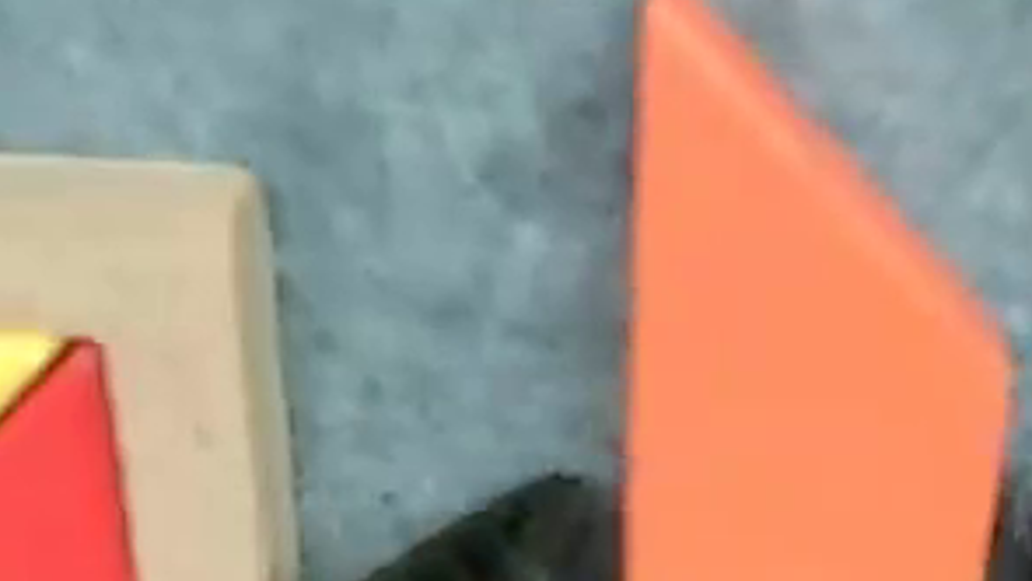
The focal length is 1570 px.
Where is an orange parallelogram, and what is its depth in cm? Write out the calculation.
Position in the image: (820, 379)
Edges: (627, 432), (1001, 440)
Size in pixels = √((1001 − 627)² + (440 − 432)²) = 374 px
Physical size ≈ 2.5 cm
Depth = focal length × physical size / size in pixels = 1570 × 2.5 / 374 = 10.5 cm
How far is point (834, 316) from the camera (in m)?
0.10
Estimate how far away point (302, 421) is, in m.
0.12
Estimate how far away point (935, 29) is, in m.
0.10
